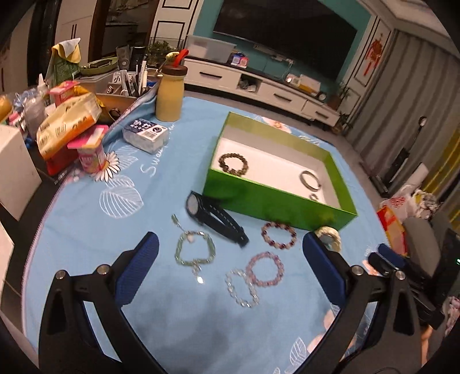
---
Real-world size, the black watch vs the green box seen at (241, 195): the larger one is the green box.
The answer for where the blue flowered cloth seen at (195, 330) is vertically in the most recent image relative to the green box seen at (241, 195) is down.
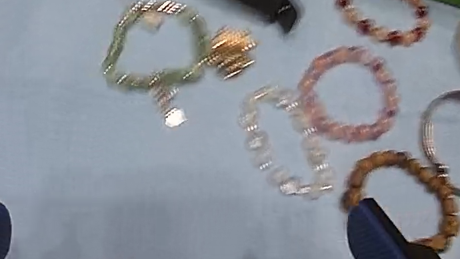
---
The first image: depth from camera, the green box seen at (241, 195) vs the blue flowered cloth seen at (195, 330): farther
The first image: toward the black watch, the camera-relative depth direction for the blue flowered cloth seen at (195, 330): farther
